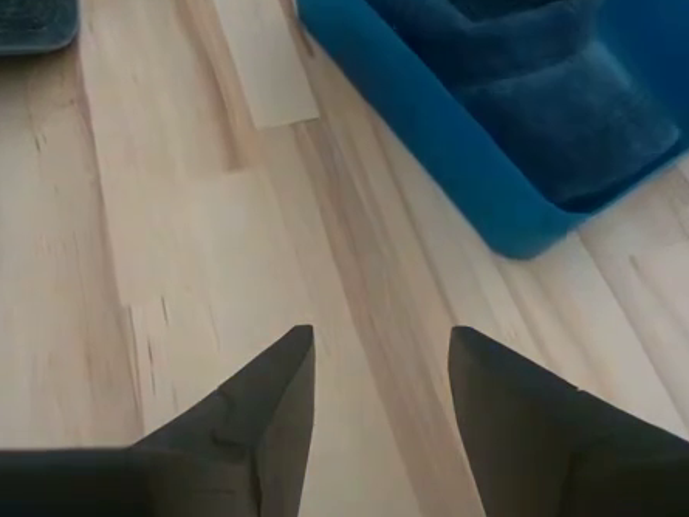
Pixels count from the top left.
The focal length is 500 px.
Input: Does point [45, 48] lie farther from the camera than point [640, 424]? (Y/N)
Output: Y.
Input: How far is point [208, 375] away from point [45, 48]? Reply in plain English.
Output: It comes to 22.8 centimetres.
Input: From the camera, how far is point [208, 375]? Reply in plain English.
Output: The camera is 24.3 centimetres from point [208, 375].
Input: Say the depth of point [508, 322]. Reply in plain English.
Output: Close to 27.0 centimetres.
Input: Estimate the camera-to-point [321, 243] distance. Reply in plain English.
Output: About 27.9 centimetres.
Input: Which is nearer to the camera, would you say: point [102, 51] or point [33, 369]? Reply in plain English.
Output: Point [33, 369] sits closer.
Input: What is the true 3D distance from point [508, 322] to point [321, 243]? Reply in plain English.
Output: Straight line: 11.1 centimetres.
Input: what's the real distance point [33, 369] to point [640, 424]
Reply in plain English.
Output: That's roughly 25.6 centimetres.
